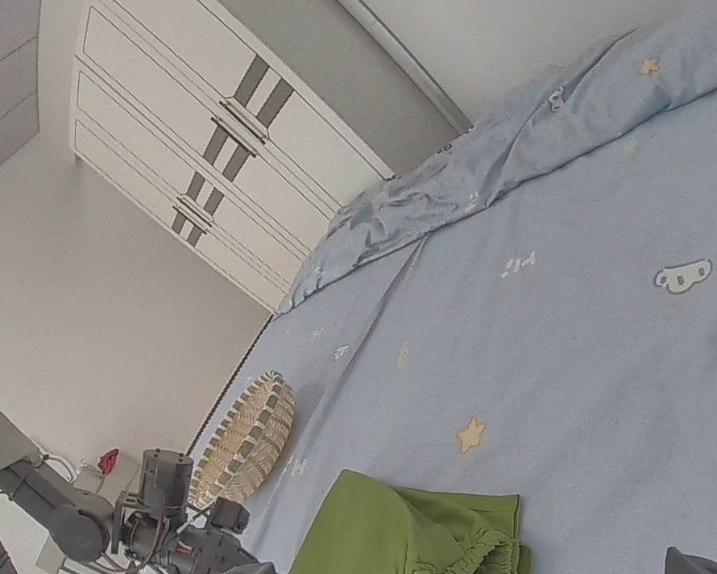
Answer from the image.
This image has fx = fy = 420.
Question: 60cm — is the spot at (222, 55) closer than that to the camera? (yes/no)
Answer: no

Question: Estimate the distance from the camera to the spot at (497, 32). No need to be exact.
Answer: 144cm

Question: Tell me: the spot at (482, 286) or the spot at (89, 472), which is nearer the camera?
Answer: the spot at (482, 286)

Question: Let me know the depth of the spot at (461, 454). No need to be exact.
Answer: 35cm

Question: Let me know the depth of the spot at (477, 318). No need to be exact.
Answer: 49cm

